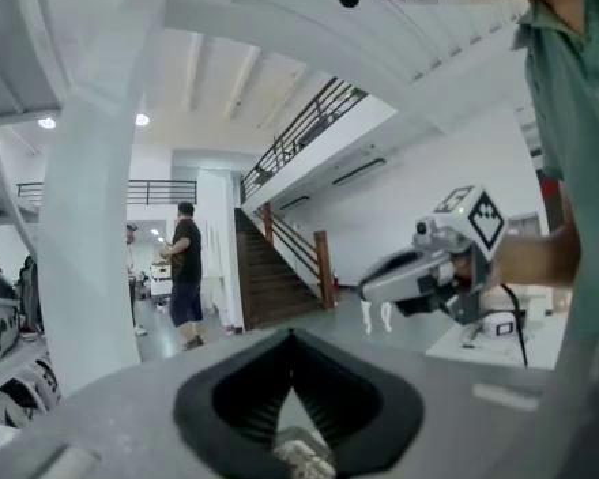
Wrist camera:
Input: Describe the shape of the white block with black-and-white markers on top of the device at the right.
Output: It is shaped like a cube.
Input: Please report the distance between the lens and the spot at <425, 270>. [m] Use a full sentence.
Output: The camera sees the spot at <425, 270> at a depth of 0.20 meters.
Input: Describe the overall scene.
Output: This is a bright indoor workspace with white walls, a high ceiling and an upper level edged by dark railings. A person in dark clothes stands in the background, while someone in a green shirt holds a gray device at the right. Black gripper fingers are in the foreground over a gray surface.
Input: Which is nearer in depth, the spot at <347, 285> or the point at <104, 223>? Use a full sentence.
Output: In the depth comparison of the spot at <347, 285> and the point at <104, 223>, the closer one is the point at <104, 223>.
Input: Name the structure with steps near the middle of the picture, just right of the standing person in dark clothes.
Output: A wooden staircase.
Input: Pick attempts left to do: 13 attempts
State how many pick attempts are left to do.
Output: There are 13 attempts left to do.
